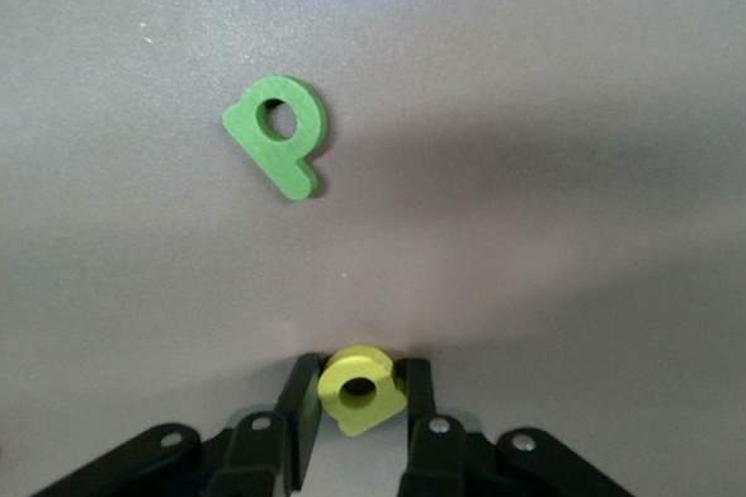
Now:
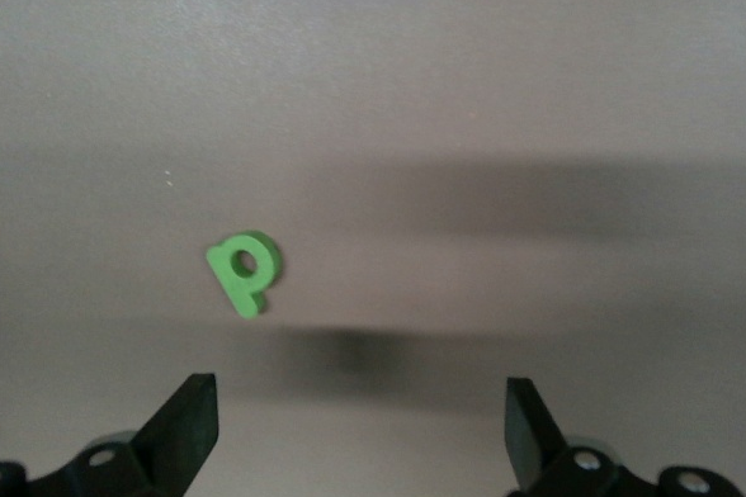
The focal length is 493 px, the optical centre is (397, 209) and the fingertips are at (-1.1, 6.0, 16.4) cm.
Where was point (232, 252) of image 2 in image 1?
[258, 106]
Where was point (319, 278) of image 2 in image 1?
[384, 123]
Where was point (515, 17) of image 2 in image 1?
out of view
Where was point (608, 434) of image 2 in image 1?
out of view
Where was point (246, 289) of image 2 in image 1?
[290, 158]
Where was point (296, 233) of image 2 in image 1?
[336, 72]
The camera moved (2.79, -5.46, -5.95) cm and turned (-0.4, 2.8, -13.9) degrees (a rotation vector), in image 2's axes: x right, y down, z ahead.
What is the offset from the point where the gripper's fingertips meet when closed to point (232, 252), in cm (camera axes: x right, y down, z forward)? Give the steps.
In image 1: (258, 106)
Lens distortion: small
Without the rotation = (258, 106) rotated by (0.4, -2.8, 13.9) degrees = (261, 67)
Disparity in y = 67 - 252 = -185 px
Pixels from centre = 67 - 209 = -142 px
Depth = (focal length * move down - pixels from centre * move ahead) / disparity = (493 * (-5.46) - (-142) * (-5.95)) / (-185) = (-2691.78 - 844.9) / (-185) = -3536.68 / (-185) = 19.1 cm
Right of the camera = (x - centre x) * depth / focal length = (232 - 397) * 19.1 / 493 = -6.4 cm
Down from the camera = (y - centre y) * depth / focal length = (252 - 209) * 19.1 / 493 = 1.7 cm
From the fingertips = (right, down, depth) - fingertips = (-6.4, 1.7, 19.1) - (-1.1, 6.0, 16.4) = (-5.3, -4.3, 2.7) cm
Between the fingers? no
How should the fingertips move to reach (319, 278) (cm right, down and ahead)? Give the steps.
In image 1: (384, 123)
Lens distortion: small
Without the rotation = (384, 123) rotated by (0.4, -2.8, 13.9) degrees = (382, 116)
Disparity in y = 116 - 278 = -162 px
Pixels from centre = 116 - 209 = -93 px
Depth = (focal length * move down - pixels from centre * move ahead) / disparity = (493 * (-5.46) - (-93) * (-5.95)) / (-162) = (-2691.78 - 553.35) / (-162) = -3245.13 / (-162) = 20.0 cm
Right of the camera = (x - centre x) * depth / focal length = (319 - 397) * 20.0 / 493 = -3.2 cm
Down from the camera = (y - centre y) * depth / focal length = (278 - 209) * 20.0 / 493 = 2.8 cm
From the fingertips = (right, down, depth) - fingertips = (-3.2, 2.8, 20.0) - (-1.1, 6.0, 16.4) = (-2.1, -3.2, 3.6) cm
Between the fingers? no
